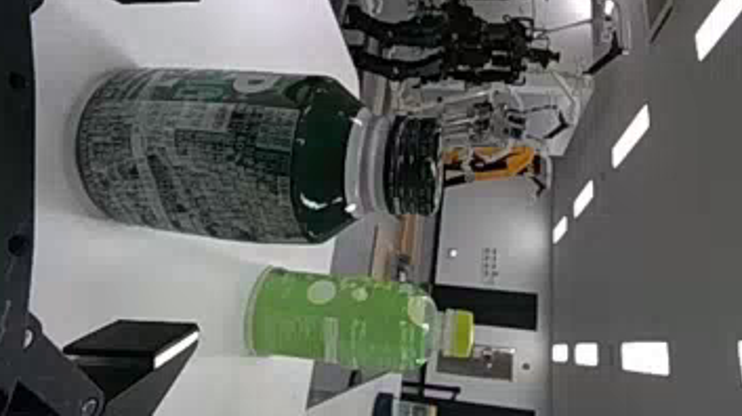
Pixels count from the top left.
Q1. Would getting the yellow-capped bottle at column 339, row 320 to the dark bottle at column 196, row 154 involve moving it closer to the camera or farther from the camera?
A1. closer

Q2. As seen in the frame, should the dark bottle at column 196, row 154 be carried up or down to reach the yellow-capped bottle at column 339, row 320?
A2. down

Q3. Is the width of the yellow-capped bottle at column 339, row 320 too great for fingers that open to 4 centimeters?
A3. Yes

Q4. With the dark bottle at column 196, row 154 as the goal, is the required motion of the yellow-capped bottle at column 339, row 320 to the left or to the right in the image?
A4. left

